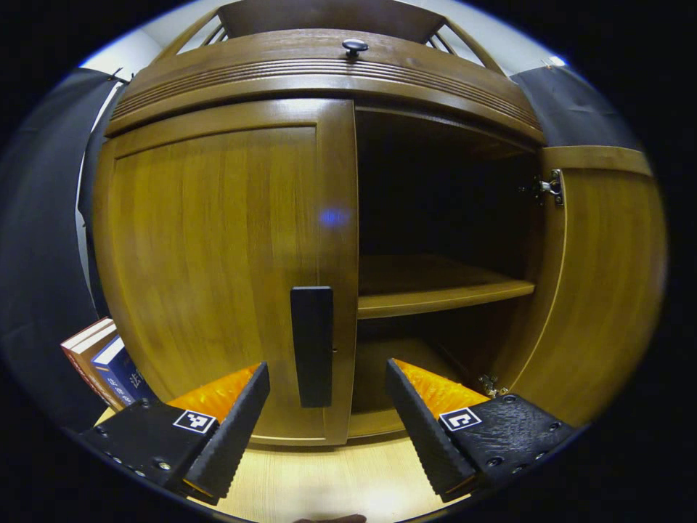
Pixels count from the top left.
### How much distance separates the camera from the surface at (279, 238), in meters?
Somewhere near 0.182 m.

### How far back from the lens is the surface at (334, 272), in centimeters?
Roughly 20.0 cm.

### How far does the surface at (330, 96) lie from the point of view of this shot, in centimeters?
Approximately 15.6 cm.

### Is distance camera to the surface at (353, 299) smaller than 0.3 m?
yes

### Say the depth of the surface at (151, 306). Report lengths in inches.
The depth is 6.5 in.

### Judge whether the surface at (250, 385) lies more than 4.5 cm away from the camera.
yes

